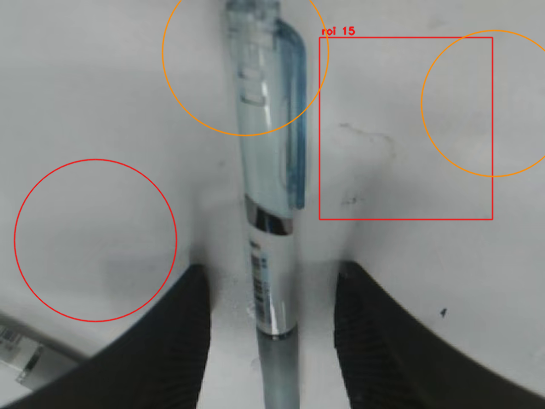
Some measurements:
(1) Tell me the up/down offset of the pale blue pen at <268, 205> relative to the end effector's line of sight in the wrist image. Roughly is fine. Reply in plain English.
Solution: Looks like 3 centimeters up.
